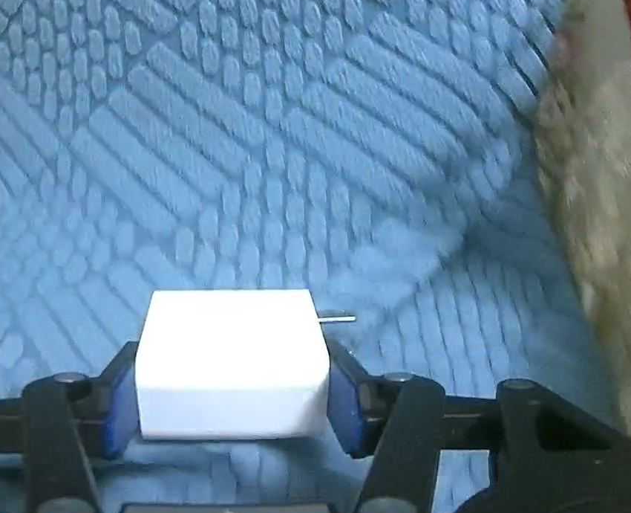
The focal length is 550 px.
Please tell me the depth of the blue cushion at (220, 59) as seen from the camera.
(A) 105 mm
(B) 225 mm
(B) 225 mm

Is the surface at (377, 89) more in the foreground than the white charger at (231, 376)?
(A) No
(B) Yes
(A) No

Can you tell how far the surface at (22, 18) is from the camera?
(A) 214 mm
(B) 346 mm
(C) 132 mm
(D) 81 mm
(A) 214 mm

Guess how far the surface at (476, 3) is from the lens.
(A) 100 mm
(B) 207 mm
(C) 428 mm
(B) 207 mm

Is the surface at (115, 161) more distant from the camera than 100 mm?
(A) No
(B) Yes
(B) Yes

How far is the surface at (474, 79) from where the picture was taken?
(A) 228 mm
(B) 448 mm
(A) 228 mm

